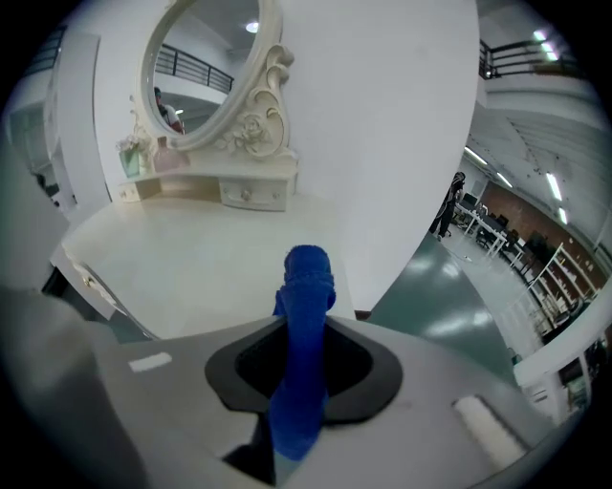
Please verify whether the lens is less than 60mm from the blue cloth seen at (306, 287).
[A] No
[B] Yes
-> [A]
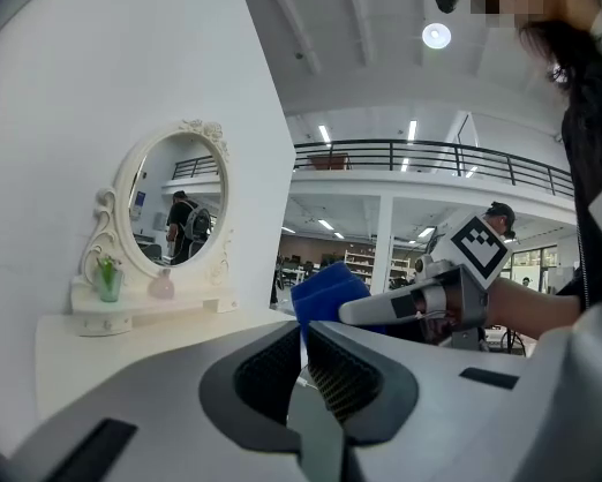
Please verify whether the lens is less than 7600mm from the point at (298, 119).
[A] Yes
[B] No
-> [A]
